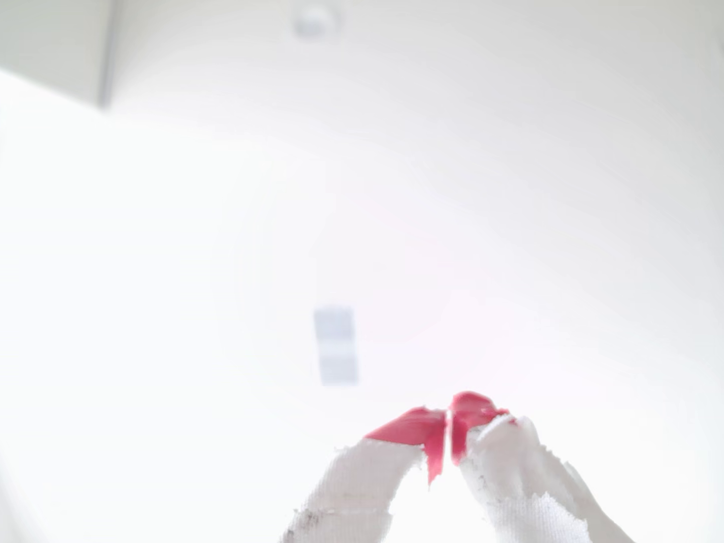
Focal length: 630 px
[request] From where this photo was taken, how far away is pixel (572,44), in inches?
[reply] about 22.2 inches
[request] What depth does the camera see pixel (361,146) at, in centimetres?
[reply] about 60.1 centimetres
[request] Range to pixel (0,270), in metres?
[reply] about 0.631 metres
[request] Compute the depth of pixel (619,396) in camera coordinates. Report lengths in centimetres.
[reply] about 62.7 centimetres
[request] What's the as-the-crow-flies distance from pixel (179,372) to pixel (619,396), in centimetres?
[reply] about 48.6 centimetres
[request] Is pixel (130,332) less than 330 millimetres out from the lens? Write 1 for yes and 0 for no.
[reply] 0
